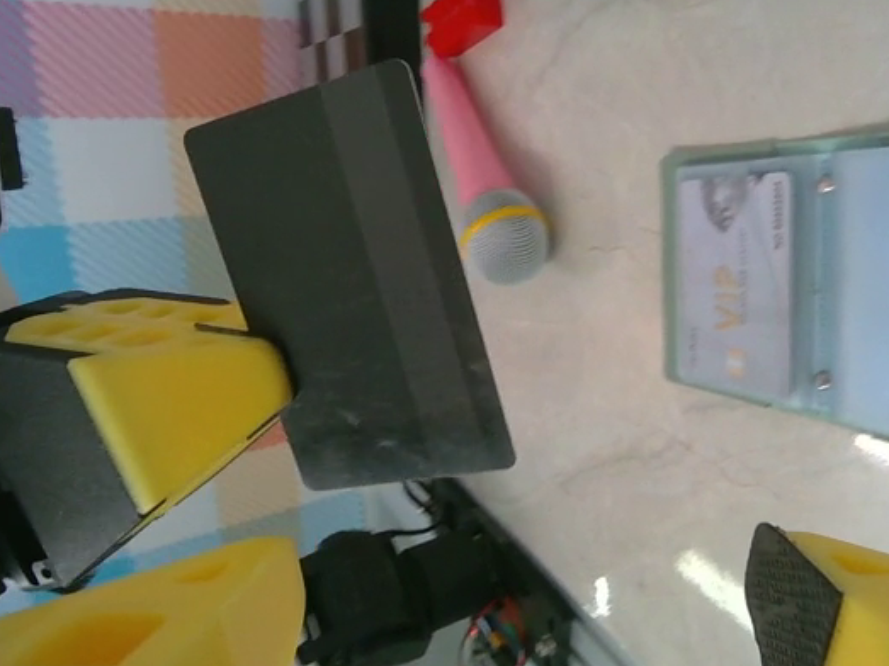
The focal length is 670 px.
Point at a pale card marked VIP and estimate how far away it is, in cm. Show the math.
Location: (736, 301)
Edge pixels: (730, 392), (733, 170)
Span in pixels = √((733 − 730)² + (392 − 170)²) = 222 px
Physical span ≈ 9.1 cm
Distance = focal length × physical span ÷ span in pixels = 670 × 9.1 ÷ 222 = 27.5 cm
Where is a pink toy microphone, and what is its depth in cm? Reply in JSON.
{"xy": [483, 186], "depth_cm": 38.4}
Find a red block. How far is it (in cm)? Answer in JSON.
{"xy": [463, 12], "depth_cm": 40.0}
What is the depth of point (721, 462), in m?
0.30
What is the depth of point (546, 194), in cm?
38.7
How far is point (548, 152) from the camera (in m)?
0.38
